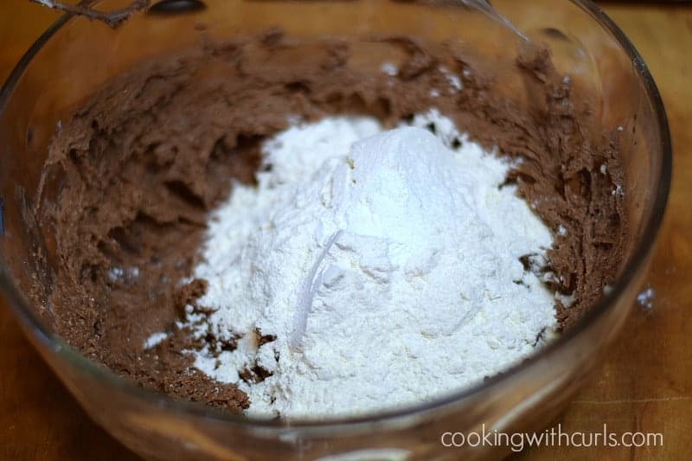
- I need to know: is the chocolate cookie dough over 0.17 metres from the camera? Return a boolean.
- True
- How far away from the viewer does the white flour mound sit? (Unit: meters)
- 0.350 metres
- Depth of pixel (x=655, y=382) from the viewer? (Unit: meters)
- 0.358 metres
